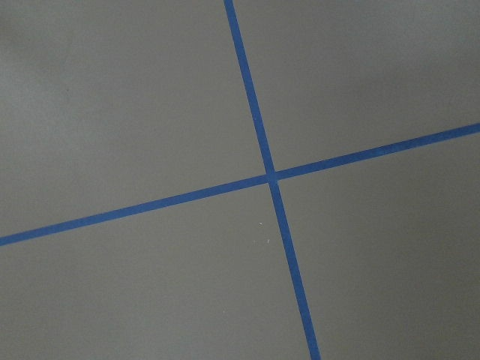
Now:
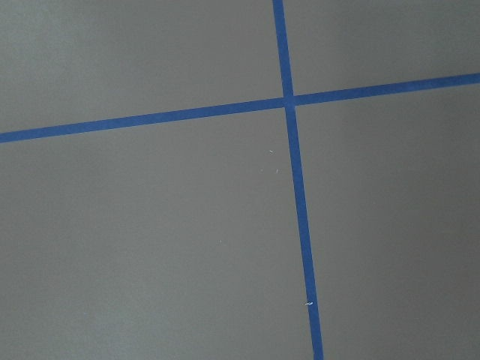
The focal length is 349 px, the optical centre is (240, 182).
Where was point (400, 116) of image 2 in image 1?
[375, 179]
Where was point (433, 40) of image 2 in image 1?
[394, 108]
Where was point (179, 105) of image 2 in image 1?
[174, 190]
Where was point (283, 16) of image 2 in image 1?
[257, 104]
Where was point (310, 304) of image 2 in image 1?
out of view
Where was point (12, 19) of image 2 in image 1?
[24, 132]
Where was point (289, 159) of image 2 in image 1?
[278, 229]
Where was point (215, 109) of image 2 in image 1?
[206, 190]
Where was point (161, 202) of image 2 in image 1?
[165, 281]
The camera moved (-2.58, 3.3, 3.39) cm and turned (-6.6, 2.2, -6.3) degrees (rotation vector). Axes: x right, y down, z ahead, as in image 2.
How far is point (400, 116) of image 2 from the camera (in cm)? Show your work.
Match in image 1: (375, 179)
Lens distortion: small
Corrected for the turn = (375, 179) rotated by (6.6, -2.2, 6.3) degrees = (362, 153)
Disparity in x = 362 - 400 = -38 px
Pixels from centre = 362 - 240 = 122 px
Depth = (focal length · move right - pixels from centre · move ahead) / disparity = (349 · (-2.58) - 122 · 3.39) / (-38) = (-900.42 - 413.58) / (-38) = -1314 / (-38) = 34.6 cm
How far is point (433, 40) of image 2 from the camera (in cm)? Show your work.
Match in image 1: (394, 108)
Lens distortion: small
Corrected for the turn = (394, 108) rotated by (6.6, -2.2, 6.3) degrees = (392, 84)
Disparity in y = 84 - 40 = 44 px
Pixels from centre = 84 - 182 = -98 px
Depth = (focal length · move down - pixels from centre · move ahead) / disparity = (349 · 3.3 - (-98) · 3.39) / 44 = (1151.7 - (-332.22)) / 44 = 1483.92 / 44 = 33.7 cm
